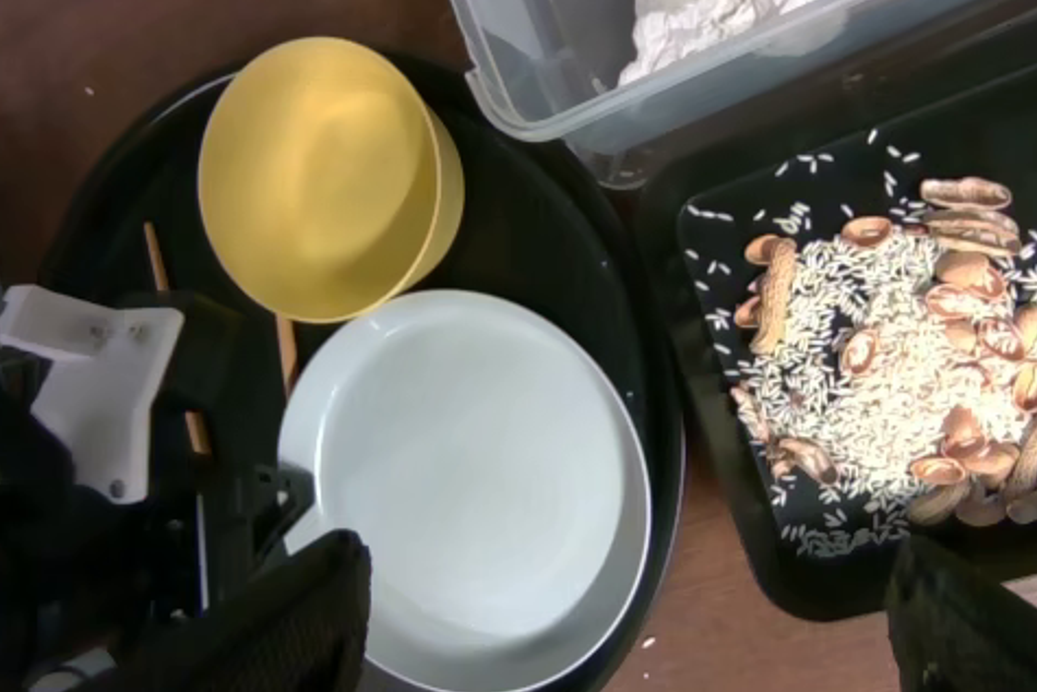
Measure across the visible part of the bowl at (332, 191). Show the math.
Physical size ~ 11.5 cm
Edges: (220, 260), (421, 103)
Size in the image = sqrt((421 - 220)**2 + (260 - 103)**2) = 255 px
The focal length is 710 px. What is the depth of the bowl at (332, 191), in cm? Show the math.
Depth = focal length * physical size / size in the image = 710 * 11.5 / 255 = 32.0 cm
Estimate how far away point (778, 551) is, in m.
0.304
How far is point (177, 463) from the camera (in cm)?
25.2
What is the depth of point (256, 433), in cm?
36.8
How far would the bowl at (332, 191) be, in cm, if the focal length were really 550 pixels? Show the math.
Depth = focal length * physical size / size in the image = 550 * 11.5 / 255 = 24.8 cm
